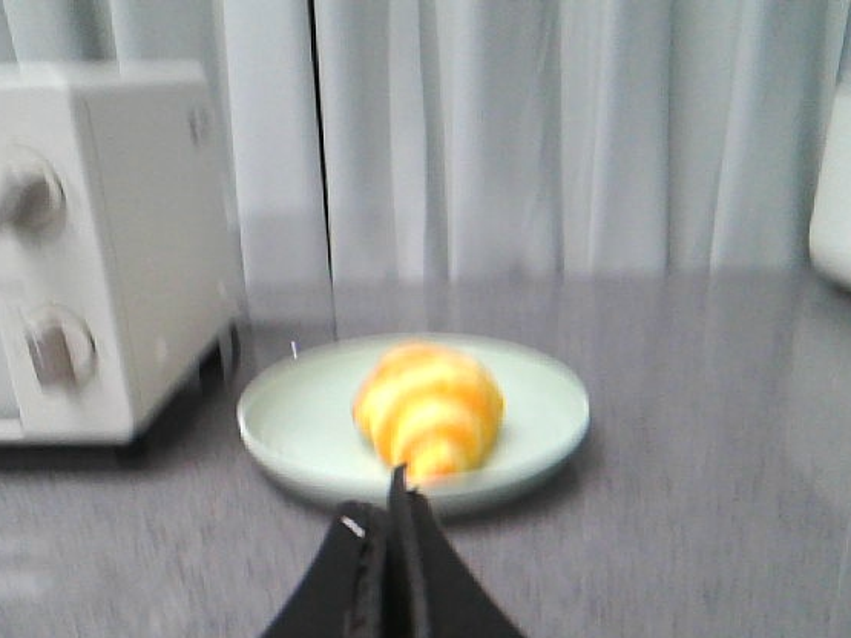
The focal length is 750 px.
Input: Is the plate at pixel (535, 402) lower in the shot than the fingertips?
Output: no
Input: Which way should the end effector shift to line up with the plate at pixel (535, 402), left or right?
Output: right
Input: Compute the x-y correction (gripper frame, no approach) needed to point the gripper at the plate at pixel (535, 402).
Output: right by 9.6 centimetres, down by 11.9 centimetres
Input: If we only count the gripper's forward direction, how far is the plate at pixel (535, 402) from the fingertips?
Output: approximately 32.0 centimetres
